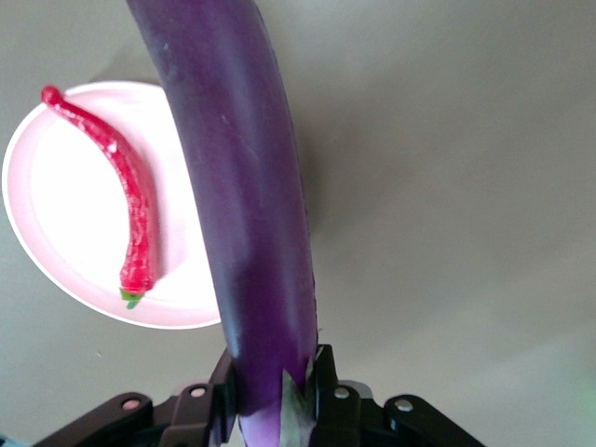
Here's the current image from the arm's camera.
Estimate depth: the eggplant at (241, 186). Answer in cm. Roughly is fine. 11cm
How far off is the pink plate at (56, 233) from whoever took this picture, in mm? 278mm
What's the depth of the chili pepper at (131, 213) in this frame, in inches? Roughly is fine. 10in
